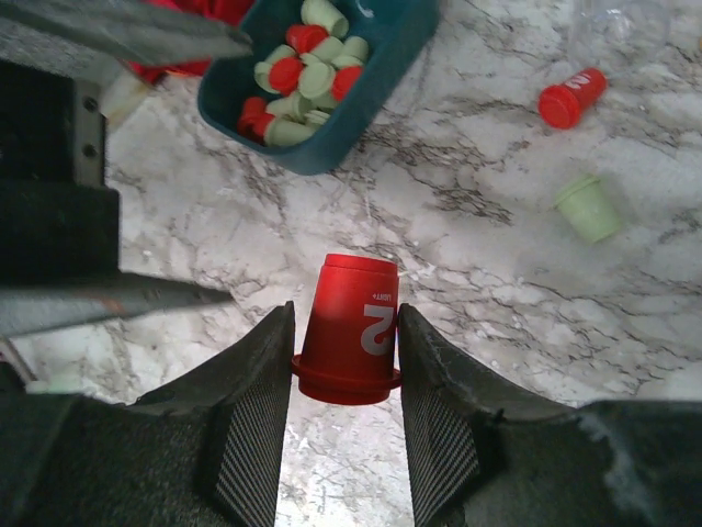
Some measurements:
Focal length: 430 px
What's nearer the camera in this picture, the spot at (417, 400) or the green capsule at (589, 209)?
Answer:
The spot at (417, 400) is closer.
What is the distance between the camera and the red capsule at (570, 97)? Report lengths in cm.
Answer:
Close to 31.2 centimetres.
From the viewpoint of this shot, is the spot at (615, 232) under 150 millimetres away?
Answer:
no
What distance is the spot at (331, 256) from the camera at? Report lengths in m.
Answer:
0.134 metres.
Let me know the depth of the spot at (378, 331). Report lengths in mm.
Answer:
Looks like 128 millimetres.
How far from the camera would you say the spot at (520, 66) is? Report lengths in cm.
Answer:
I'd estimate 37.2 centimetres.
